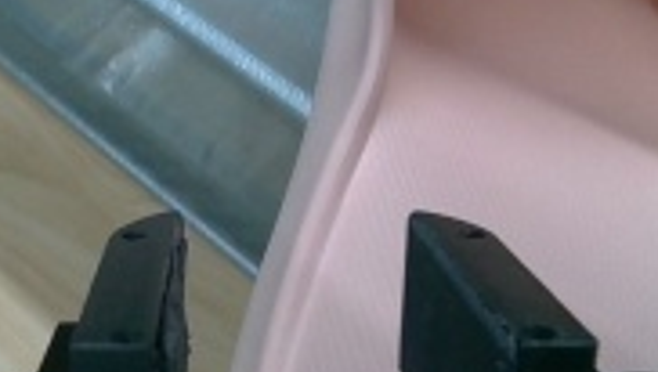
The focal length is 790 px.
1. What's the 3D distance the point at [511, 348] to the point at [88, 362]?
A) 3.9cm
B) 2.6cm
A
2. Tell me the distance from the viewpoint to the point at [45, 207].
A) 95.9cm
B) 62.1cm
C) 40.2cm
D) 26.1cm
C
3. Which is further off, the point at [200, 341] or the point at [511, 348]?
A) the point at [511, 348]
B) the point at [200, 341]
B
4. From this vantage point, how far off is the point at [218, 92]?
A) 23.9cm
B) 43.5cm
B
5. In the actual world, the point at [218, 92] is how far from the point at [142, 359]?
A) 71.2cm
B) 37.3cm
B
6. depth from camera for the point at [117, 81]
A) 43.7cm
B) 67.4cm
A
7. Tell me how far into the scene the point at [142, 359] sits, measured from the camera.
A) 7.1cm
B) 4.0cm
A
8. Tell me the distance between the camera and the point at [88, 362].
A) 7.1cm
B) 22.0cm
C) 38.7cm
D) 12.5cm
A
